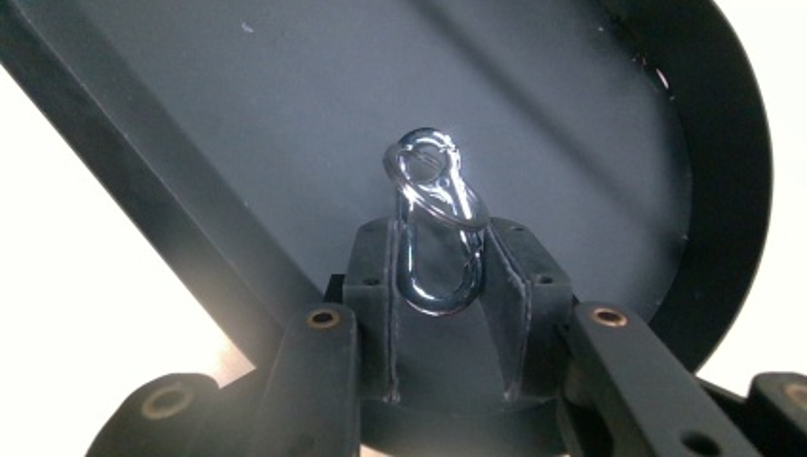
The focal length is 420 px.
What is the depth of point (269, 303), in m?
0.137
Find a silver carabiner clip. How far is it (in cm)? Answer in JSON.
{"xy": [440, 193], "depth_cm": 10.7}
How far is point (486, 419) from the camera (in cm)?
13.0
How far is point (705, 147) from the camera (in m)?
0.126
